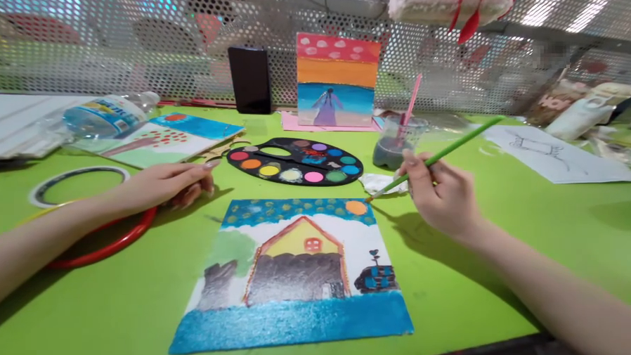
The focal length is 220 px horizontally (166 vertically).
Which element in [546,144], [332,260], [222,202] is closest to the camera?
[332,260]

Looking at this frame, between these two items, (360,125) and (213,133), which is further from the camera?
(360,125)

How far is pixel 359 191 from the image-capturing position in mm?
318

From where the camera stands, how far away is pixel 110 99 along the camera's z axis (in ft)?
1.277

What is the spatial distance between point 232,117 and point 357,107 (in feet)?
0.908

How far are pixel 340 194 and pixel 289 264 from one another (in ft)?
0.437

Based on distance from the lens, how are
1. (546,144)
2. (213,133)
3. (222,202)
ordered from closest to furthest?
(222,202) → (213,133) → (546,144)

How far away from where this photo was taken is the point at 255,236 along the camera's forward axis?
0.811 ft

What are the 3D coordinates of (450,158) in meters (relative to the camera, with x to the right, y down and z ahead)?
(0.275, -0.052, 0.429)

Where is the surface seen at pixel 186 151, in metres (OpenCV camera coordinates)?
(-0.200, -0.054, 0.366)

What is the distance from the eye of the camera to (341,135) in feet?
1.539

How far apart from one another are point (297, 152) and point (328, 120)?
0.522ft

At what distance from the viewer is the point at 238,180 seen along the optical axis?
0.328 metres

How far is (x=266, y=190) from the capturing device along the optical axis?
31.1 centimetres

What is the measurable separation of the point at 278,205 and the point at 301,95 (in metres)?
0.331

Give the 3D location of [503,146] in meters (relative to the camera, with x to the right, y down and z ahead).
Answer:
(0.438, -0.097, 0.478)

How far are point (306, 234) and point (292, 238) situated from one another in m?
0.016

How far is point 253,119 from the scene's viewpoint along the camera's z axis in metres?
0.508

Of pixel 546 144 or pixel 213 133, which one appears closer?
pixel 213 133

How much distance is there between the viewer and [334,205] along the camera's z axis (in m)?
0.290

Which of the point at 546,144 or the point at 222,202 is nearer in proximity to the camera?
the point at 222,202

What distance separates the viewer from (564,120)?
525mm

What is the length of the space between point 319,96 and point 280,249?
0.410 metres
